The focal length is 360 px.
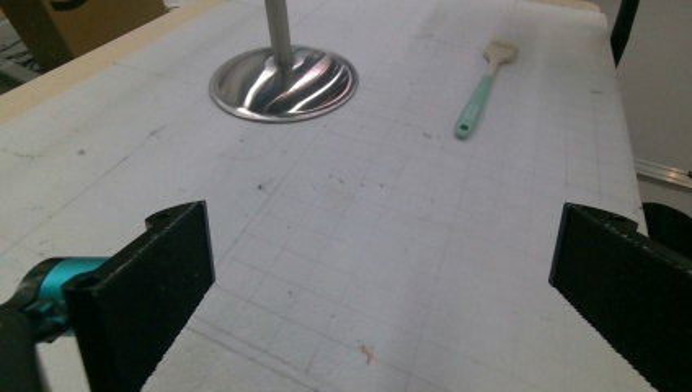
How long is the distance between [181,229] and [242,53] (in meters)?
0.37

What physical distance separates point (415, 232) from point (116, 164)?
23.3cm

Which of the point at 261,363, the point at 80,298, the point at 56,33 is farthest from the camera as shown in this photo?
the point at 56,33

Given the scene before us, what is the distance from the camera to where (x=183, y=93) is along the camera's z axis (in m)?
0.34

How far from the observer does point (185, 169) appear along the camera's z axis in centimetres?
27.1

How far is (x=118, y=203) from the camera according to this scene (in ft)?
0.81

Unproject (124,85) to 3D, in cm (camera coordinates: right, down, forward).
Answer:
(-22.1, -11.0, 35.0)

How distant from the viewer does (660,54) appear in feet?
3.31

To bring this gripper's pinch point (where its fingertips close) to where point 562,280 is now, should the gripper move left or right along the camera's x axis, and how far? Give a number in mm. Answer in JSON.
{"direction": "right", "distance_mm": 47}

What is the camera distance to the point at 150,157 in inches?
11.02

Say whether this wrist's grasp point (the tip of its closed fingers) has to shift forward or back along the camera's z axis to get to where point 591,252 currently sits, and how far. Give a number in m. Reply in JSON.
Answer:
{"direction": "back", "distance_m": 0.032}

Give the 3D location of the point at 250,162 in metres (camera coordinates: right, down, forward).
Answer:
(-0.075, -0.026, 0.277)

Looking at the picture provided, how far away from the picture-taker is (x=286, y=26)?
0.32 meters

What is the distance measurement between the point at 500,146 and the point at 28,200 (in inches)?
14.12

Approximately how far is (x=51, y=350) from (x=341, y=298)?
0.496ft

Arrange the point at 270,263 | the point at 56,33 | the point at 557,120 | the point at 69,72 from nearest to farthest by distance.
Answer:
1. the point at 270,263
2. the point at 557,120
3. the point at 69,72
4. the point at 56,33

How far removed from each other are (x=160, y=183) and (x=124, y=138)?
0.07 meters

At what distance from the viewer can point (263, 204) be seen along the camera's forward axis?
0.813ft

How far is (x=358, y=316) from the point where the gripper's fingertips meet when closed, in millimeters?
101

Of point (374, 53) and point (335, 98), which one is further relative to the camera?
point (374, 53)

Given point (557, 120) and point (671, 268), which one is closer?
point (671, 268)

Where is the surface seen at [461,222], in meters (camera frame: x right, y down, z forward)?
(0.078, 0.018, 0.240)

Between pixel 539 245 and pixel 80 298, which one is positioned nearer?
pixel 80 298

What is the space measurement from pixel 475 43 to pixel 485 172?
9.00 inches

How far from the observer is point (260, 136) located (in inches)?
11.76

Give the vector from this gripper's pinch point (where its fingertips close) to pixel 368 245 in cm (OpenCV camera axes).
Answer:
(0.4, 2.4, 11.3)

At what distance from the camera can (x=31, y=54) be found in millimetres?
1451
